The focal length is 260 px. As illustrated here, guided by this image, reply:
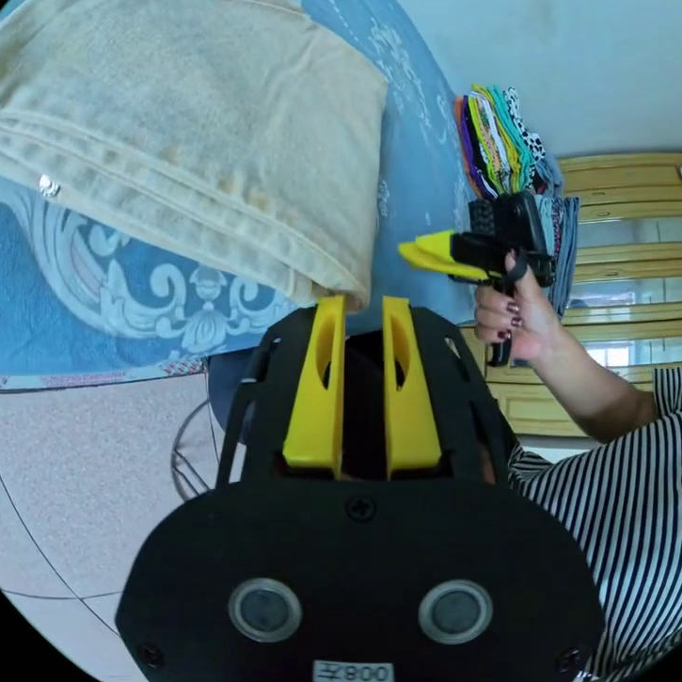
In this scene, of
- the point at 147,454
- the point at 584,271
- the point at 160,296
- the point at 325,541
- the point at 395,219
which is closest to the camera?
the point at 325,541

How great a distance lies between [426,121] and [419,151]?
8.73 inches

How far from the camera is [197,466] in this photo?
83.9 centimetres

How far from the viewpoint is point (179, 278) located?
0.186 metres

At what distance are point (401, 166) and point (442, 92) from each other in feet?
3.060

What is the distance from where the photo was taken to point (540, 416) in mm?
1906

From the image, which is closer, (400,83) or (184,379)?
(400,83)

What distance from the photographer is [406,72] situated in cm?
54.1

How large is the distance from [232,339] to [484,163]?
1.321 m

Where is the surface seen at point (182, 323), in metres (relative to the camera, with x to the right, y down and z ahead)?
(-0.133, -0.012, 0.200)

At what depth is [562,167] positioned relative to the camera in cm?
144.7

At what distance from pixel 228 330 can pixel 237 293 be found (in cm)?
3.6

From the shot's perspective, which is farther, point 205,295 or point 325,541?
point 205,295

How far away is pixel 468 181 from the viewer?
3.398ft

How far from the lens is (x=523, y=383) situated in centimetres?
197.3

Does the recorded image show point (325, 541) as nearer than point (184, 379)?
Yes

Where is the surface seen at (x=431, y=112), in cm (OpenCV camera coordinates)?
(31.5, -81.2, 68.6)

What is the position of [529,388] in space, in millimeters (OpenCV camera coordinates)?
(1619, 454, 1942)

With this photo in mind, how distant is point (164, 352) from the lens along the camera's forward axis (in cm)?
20.2

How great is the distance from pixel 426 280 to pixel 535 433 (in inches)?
91.30

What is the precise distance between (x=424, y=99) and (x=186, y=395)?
4.344ft

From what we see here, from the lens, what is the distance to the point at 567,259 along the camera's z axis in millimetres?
783

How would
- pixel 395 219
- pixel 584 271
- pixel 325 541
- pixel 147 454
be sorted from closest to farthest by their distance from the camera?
pixel 325 541 < pixel 395 219 < pixel 147 454 < pixel 584 271
